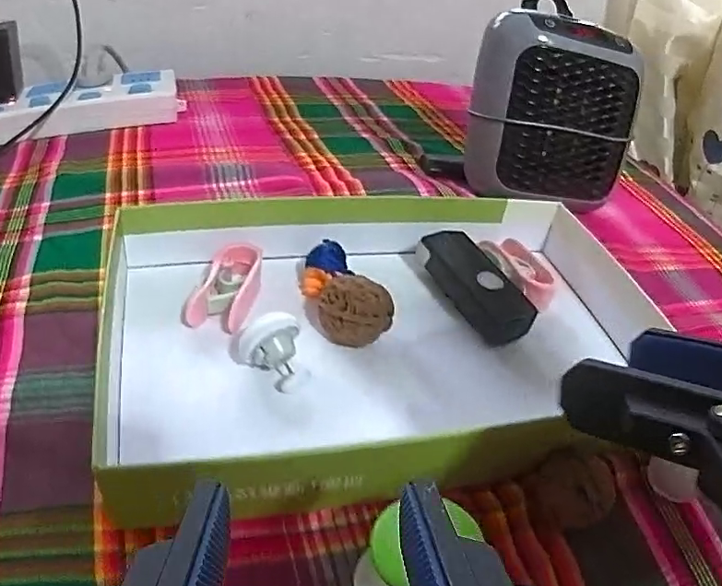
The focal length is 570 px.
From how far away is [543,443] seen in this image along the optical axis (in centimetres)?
18.8

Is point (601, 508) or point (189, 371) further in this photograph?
point (189, 371)

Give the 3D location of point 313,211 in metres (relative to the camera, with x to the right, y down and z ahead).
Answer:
(-0.023, -0.040, 0.275)

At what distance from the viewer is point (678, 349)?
0.502 ft

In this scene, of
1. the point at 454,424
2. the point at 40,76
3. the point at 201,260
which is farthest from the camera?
the point at 40,76

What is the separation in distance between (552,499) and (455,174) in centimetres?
27.3

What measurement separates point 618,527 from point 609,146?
0.253 meters

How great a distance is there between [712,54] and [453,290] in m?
0.689

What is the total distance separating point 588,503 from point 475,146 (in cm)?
24.5

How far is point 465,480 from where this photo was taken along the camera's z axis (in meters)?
0.190

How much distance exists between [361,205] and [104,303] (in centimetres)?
13.7

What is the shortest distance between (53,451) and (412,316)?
16.8 cm

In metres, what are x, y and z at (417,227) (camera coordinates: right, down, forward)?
(0.030, -0.035, 0.297)

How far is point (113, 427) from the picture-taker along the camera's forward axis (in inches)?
7.15

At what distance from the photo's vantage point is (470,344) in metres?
0.256

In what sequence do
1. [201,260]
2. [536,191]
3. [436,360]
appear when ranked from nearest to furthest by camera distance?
[436,360], [201,260], [536,191]

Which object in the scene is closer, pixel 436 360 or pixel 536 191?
pixel 436 360

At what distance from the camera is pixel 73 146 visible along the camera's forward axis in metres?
0.373

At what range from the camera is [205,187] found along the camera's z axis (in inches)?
13.34

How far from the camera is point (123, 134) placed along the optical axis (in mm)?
395

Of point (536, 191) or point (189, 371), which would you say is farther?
point (536, 191)

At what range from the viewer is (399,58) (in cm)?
63.8

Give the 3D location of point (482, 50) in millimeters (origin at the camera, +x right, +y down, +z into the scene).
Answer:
(78, -153, 329)
